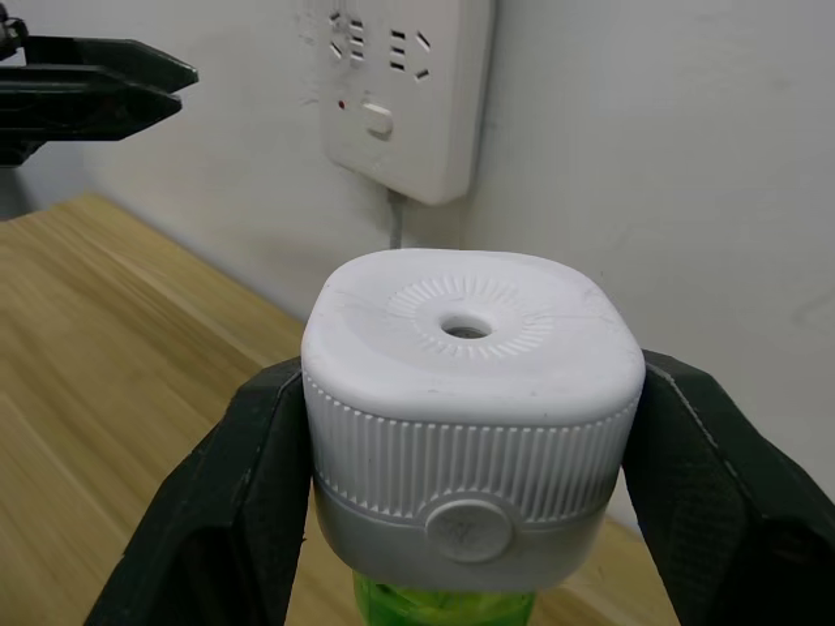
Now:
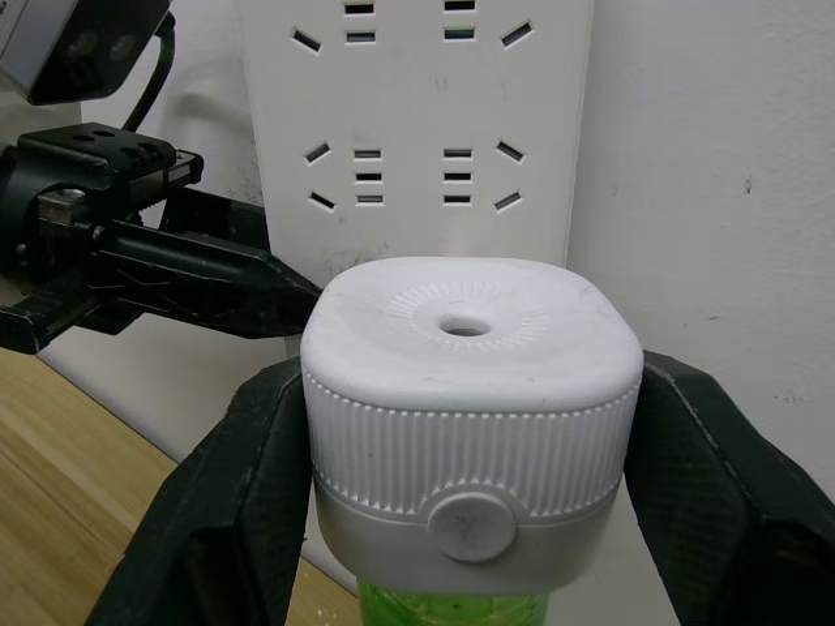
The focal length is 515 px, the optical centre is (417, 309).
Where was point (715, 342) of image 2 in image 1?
[716, 45]
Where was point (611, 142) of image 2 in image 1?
out of view
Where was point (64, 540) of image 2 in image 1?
[188, 347]
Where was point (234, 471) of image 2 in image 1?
on the gripper
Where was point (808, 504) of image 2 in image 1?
on the gripper
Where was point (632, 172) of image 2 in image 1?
out of view
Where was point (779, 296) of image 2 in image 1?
out of view
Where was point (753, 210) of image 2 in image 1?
out of view
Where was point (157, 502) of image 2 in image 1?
on the gripper
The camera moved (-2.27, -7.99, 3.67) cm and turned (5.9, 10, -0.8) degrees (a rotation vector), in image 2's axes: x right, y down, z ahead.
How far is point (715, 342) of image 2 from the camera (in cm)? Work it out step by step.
In image 1: (716, 45)
Lens distortion: small
Without the rotation = (716, 45) rotated by (-5.9, -10, 0.8) degrees = (599, 129)
Parallax in y = 129 − 342 = -213 px
Pixels from centre = 129 − 309 = -180 px
Depth = (focal length × move down − pixels from centre × move ahead) / parallax = (515 × (-7.99) − (-180) × 3.67) / (-213) = (-4114.85 − (-660.6)) / (-213) = -3454.25 / (-213) = 16.2 cm
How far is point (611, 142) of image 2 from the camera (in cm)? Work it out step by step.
In image 1: out of view, so can't triangulate
Estimated depth ≈ 15.0 cm
